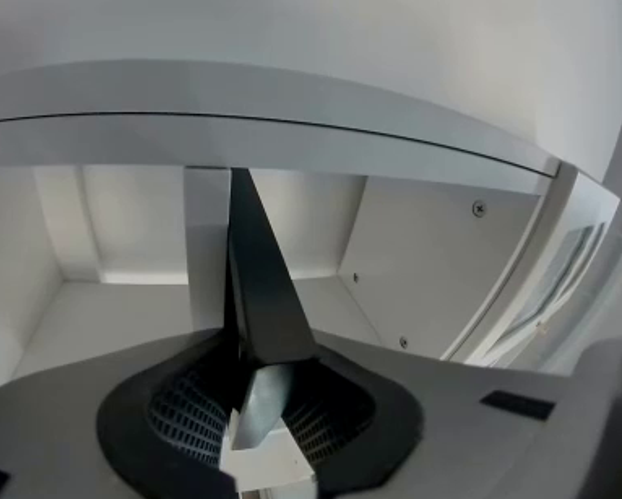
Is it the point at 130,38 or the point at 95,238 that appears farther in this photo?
the point at 95,238

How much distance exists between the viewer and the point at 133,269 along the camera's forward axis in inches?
12.70

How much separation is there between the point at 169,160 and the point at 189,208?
0.056 feet

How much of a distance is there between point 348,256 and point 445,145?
1.127ft

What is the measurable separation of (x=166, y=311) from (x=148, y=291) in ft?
0.169

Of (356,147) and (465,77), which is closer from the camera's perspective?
(356,147)

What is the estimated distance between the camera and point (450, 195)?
0.249 meters

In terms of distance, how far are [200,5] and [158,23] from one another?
5.0cm

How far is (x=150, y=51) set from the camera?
0.164 meters

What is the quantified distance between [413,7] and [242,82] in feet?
1.249

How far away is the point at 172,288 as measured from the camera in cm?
34.8

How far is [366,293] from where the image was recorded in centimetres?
39.7

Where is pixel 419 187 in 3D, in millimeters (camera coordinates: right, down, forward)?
(132, -70, 285)

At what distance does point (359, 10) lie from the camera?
0.732 feet

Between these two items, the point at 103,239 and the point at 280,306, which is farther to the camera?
the point at 103,239

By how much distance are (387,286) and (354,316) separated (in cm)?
8.0

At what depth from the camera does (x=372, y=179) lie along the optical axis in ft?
1.183

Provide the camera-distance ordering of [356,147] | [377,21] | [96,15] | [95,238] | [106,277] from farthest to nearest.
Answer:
[106,277] → [95,238] → [377,21] → [96,15] → [356,147]

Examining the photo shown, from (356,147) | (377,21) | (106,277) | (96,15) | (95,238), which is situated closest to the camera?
(356,147)

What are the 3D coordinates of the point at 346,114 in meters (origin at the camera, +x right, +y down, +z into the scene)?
(0.013, -0.042, 0.072)

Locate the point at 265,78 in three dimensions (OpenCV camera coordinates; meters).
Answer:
(-0.011, -0.047, 0.057)

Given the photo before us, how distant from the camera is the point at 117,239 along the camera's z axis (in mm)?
287

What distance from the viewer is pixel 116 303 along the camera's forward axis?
11.42 inches
